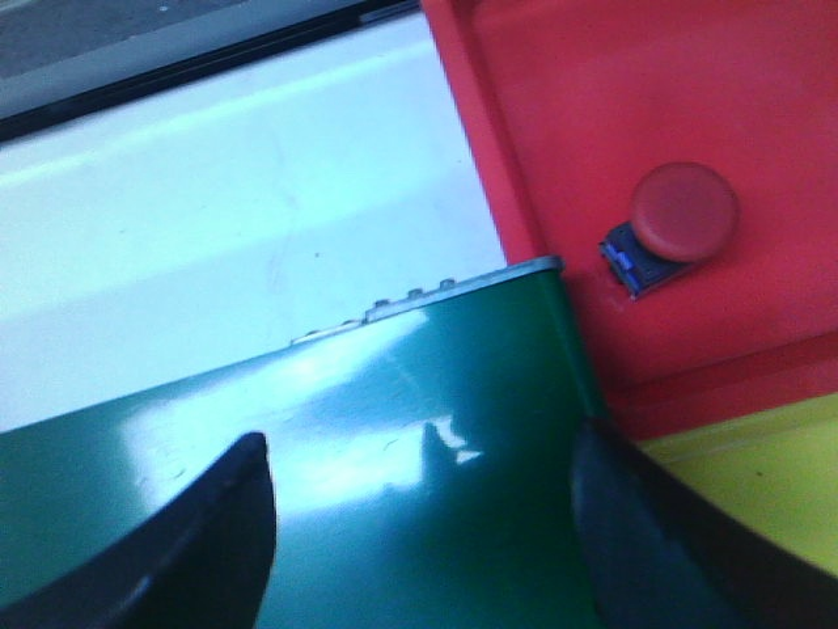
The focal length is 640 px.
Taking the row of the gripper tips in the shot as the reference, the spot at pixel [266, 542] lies below it.
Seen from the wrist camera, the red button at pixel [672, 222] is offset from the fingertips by 90 mm to the right.
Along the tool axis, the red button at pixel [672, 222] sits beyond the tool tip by 134 mm.
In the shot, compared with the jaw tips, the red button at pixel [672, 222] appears higher.
